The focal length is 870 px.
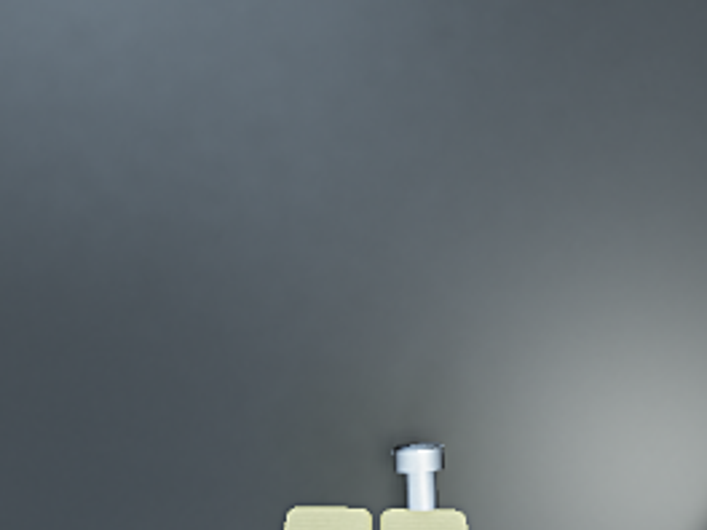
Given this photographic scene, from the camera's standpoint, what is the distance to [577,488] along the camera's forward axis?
0.266 metres

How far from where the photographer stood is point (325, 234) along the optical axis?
0.282 m

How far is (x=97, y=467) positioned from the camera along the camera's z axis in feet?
0.902

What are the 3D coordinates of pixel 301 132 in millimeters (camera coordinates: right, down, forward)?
(-17, -43, 287)

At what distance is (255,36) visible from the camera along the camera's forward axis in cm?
29.2

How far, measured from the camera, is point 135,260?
28.4 centimetres

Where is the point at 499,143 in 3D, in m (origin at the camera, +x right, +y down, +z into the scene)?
(0.047, -0.039, 0.283)

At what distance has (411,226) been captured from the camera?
280 mm

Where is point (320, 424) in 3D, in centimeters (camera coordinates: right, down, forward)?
(-1.1, 5.0, 27.3)

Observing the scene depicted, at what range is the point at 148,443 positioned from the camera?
27.5 centimetres

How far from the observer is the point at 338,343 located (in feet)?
0.907

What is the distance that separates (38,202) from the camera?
0.288 meters
